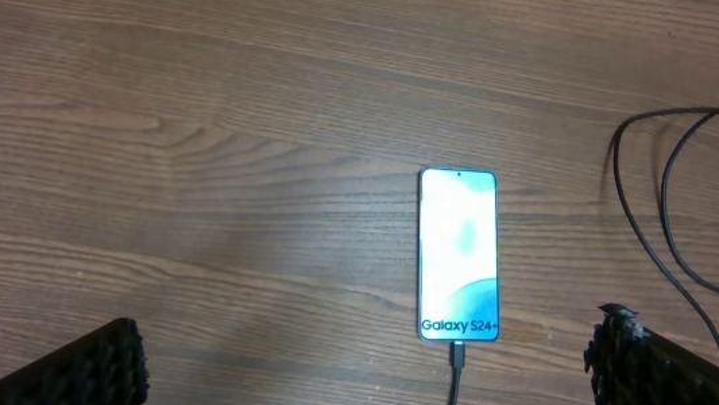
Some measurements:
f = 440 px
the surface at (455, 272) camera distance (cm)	40.4
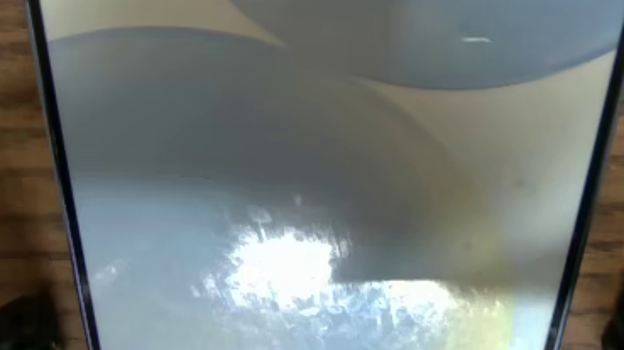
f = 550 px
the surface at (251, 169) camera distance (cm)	8.5
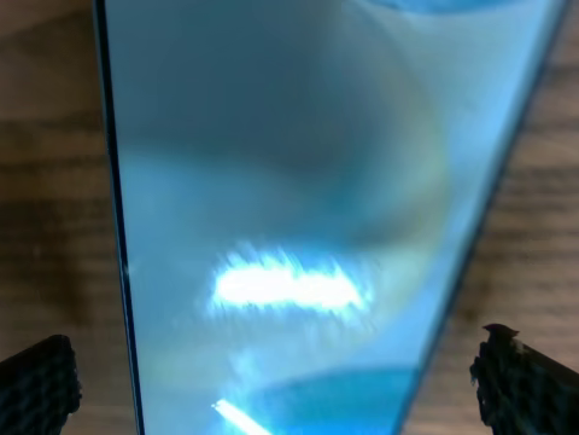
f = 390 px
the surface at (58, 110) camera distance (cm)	7.5
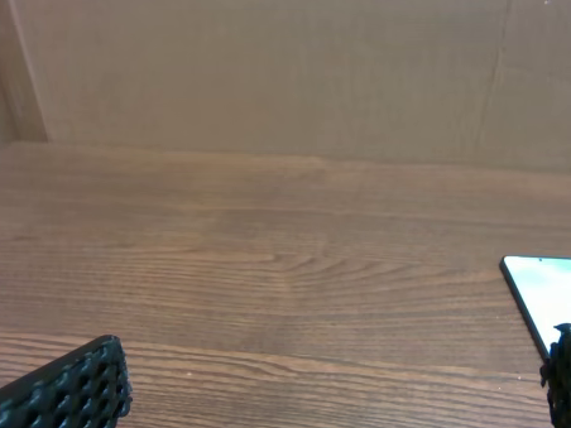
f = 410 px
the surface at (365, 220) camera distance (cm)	45.1
